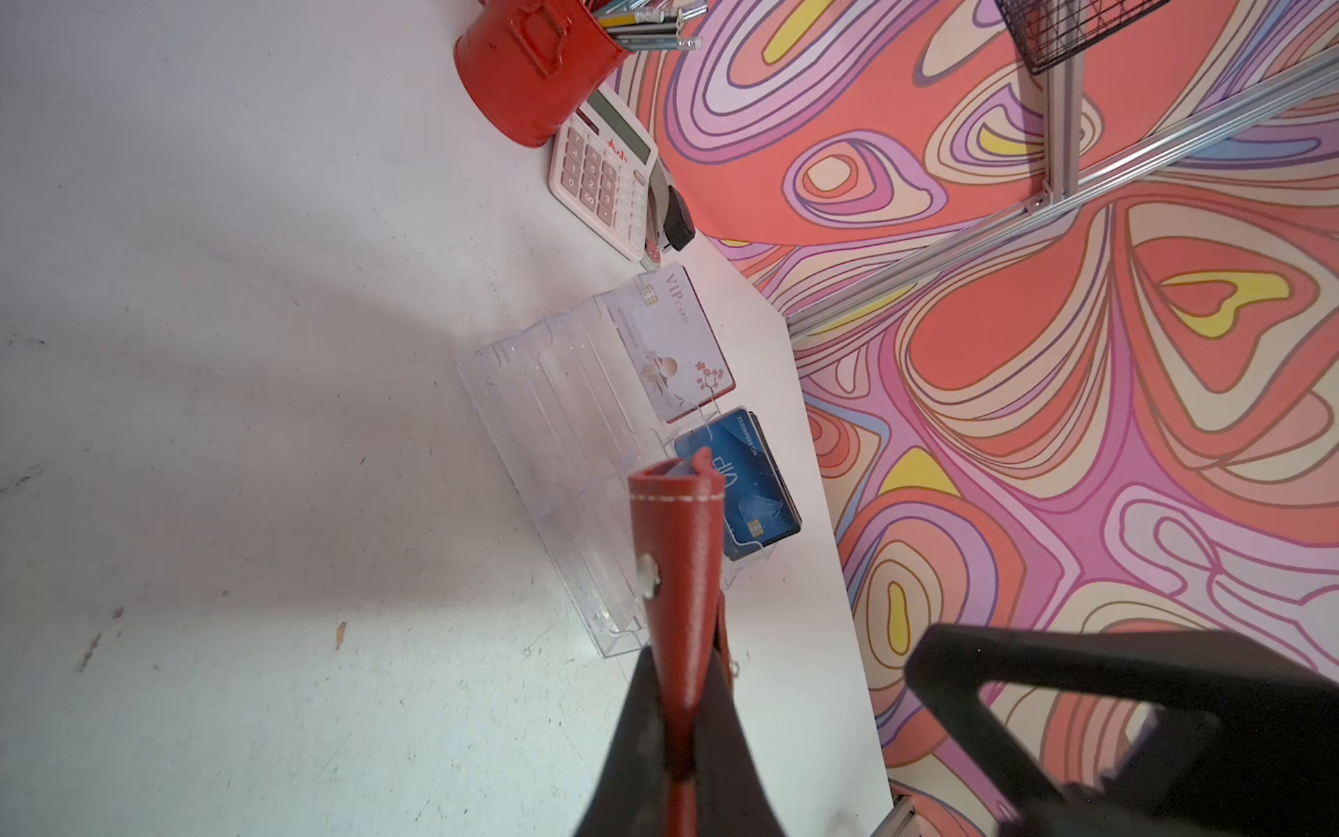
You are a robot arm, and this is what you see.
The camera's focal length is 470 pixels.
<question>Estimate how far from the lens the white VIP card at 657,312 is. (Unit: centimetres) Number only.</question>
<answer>31.1</answer>
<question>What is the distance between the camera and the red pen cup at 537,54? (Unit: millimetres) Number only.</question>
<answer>339</answer>
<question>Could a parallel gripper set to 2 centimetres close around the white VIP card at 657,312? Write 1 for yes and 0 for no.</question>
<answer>0</answer>
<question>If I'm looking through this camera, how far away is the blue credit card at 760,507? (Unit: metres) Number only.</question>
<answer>0.321</answer>
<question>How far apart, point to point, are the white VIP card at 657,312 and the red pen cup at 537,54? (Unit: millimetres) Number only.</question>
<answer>203</answer>
